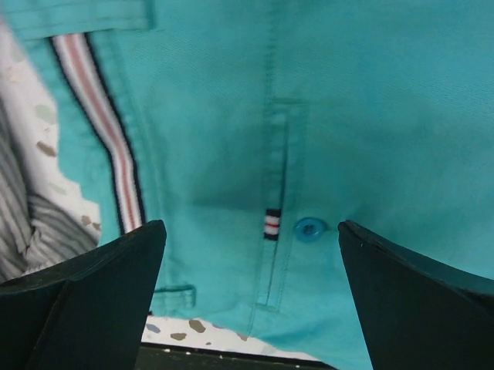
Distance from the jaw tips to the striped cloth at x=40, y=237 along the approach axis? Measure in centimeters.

Approx. 3.0 centimeters

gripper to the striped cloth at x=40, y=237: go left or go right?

Left

